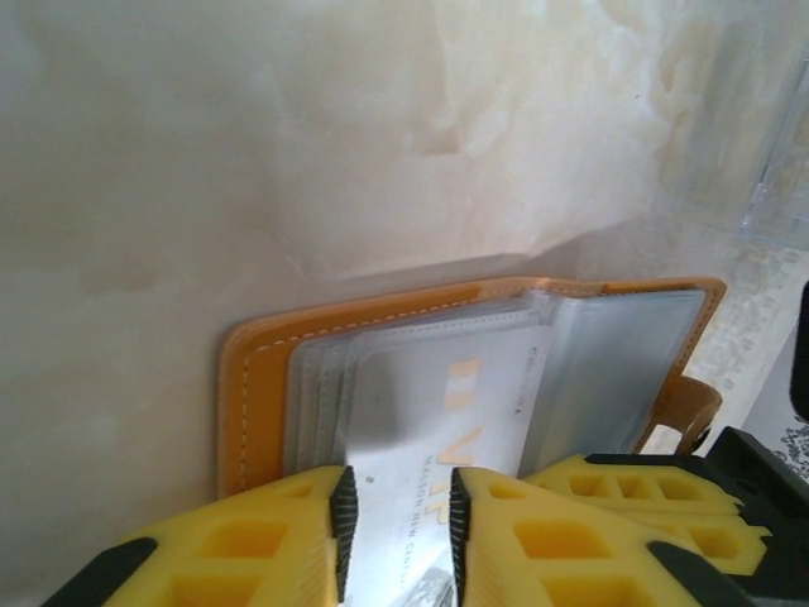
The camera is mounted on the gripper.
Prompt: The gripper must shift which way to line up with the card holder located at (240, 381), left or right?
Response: My answer: left.

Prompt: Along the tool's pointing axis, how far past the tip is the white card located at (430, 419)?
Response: 1.1 cm along the approach axis.

